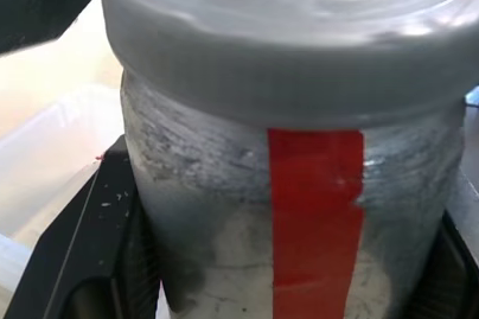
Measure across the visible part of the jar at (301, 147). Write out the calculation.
Physical span ≈ 4.3 cm
Opposite edges: (128, 147), (461, 147)
Apparent span = 461 - 128 = 333 px
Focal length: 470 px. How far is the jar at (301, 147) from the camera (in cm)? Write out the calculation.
Depth = focal length × physical span / apparent span = 470 × 4.3 / 333 = 6.1 cm
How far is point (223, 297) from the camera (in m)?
0.064
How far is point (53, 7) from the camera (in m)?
0.083
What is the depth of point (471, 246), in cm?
6.1
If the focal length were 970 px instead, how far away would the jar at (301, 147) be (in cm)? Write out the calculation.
Depth = focal length × physical span / apparent span = 970 × 4.3 / 333 = 12.5 cm
